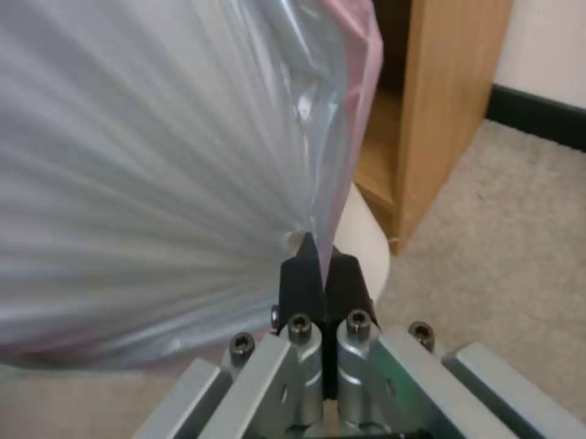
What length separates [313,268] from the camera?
118 millimetres

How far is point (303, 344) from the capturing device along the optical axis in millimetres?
90

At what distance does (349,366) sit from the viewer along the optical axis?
0.297ft

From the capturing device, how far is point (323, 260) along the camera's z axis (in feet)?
0.404

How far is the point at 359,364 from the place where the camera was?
0.089 metres
